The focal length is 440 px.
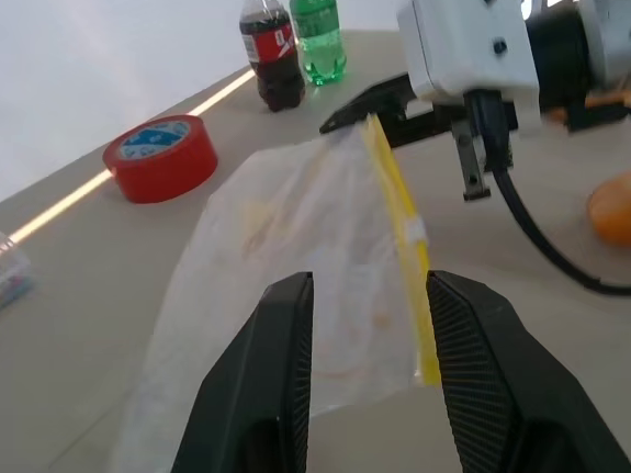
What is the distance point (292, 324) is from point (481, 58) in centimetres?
13.7

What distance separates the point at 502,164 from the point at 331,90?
44.0cm

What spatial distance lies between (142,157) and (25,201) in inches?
7.33

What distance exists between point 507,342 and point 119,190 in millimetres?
491

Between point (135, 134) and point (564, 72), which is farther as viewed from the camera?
point (135, 134)

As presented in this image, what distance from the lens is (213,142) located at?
0.527 metres

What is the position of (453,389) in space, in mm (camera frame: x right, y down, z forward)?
(26, 29, 80)

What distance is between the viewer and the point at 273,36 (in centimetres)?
49.4

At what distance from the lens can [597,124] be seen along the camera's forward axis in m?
0.212

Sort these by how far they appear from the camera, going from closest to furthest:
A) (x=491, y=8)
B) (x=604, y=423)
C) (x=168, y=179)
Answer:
(x=604, y=423) → (x=491, y=8) → (x=168, y=179)

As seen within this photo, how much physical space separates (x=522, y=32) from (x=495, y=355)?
0.498ft

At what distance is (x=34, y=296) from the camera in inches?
14.13

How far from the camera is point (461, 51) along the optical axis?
0.525 feet

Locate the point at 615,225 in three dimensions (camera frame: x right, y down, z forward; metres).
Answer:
(0.186, -0.007, 0.262)

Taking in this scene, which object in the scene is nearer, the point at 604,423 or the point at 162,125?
the point at 604,423

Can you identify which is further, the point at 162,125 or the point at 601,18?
the point at 162,125

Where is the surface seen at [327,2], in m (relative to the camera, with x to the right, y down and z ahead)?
(0.015, -0.283, 0.530)

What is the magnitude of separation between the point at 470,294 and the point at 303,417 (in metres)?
0.038

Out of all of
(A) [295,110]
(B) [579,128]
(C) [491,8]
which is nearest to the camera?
(C) [491,8]

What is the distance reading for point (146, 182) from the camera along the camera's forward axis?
0.433 metres

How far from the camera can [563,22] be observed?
188 mm

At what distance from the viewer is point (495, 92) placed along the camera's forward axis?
16.8 centimetres

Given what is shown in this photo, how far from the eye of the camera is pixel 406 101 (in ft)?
0.746
